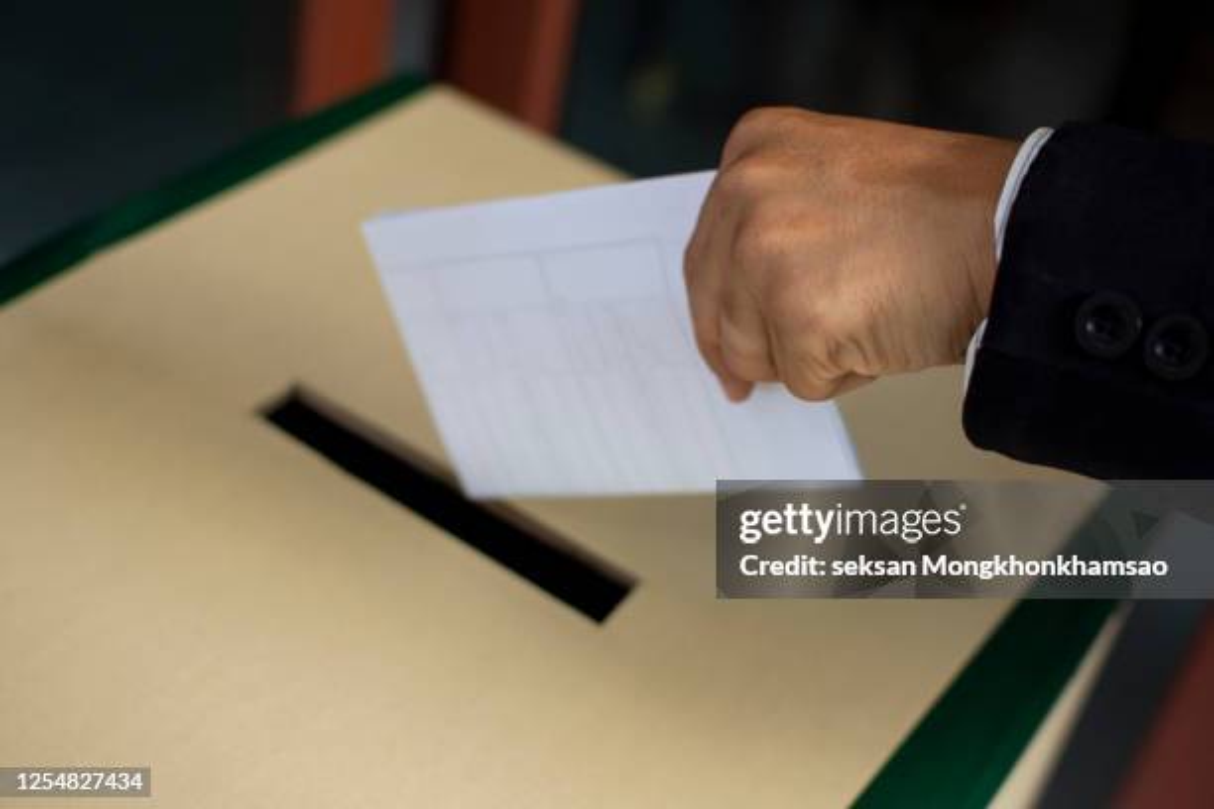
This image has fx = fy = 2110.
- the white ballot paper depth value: 64.3 centimeters
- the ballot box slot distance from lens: 70.6 centimeters
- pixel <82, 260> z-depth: 74.9 centimeters
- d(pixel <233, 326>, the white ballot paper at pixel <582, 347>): 15.6 centimeters
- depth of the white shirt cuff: 56.5 centimeters
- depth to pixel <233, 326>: 73.8 centimeters
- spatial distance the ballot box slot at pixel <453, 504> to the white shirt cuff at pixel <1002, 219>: 22.7 centimeters
